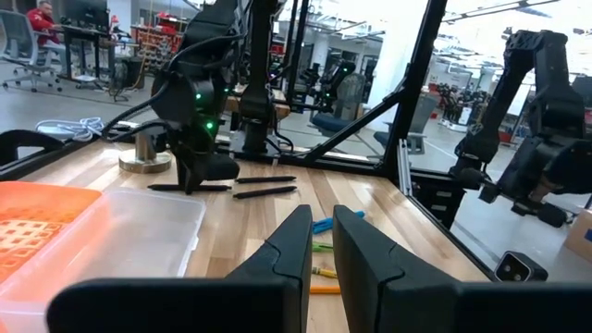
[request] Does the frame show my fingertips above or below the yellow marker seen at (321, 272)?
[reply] above
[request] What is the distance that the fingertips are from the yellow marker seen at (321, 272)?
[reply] ~11.8 inches
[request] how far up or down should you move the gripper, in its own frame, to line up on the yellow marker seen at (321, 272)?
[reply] 7.9 inches down
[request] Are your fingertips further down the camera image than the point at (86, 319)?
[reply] no
